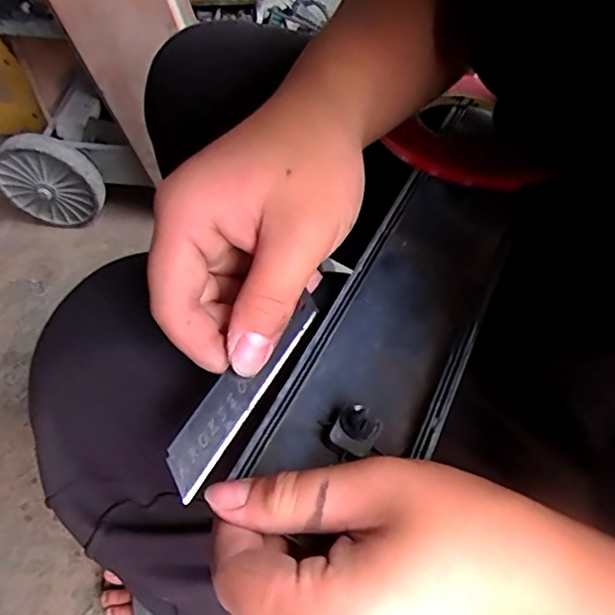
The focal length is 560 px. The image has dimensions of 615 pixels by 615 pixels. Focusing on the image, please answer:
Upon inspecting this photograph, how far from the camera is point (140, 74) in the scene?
2.744ft

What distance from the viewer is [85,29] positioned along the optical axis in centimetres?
77.9

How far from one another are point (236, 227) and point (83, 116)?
1.00m

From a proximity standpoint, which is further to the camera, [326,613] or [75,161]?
[75,161]

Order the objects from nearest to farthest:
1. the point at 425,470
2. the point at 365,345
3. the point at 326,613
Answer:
the point at 326,613 < the point at 425,470 < the point at 365,345

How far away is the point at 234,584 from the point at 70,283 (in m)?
0.98

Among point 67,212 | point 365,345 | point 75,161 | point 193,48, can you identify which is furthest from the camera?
point 67,212

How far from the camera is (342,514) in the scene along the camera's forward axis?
0.612 ft

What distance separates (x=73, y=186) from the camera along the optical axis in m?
1.04

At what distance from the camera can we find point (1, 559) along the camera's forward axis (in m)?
0.75

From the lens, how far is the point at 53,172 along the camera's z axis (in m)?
1.00

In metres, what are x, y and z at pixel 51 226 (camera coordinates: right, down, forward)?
(-0.523, -0.166, 1.136)

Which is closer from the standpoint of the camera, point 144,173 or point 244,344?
point 244,344

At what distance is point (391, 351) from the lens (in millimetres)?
284

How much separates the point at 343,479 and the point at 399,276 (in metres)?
0.15

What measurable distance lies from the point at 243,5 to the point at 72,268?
0.55m

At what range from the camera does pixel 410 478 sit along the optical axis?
7.45 inches

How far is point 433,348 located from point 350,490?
0.12 metres

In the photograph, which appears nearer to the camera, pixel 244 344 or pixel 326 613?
pixel 326 613

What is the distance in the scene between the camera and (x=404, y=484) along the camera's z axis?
0.614 ft

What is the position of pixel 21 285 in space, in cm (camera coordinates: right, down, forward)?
(-54.6, -4.1, 105.6)

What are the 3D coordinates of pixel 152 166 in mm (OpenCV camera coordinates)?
(-278, -251, 1001)

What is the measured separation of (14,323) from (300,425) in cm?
92.7
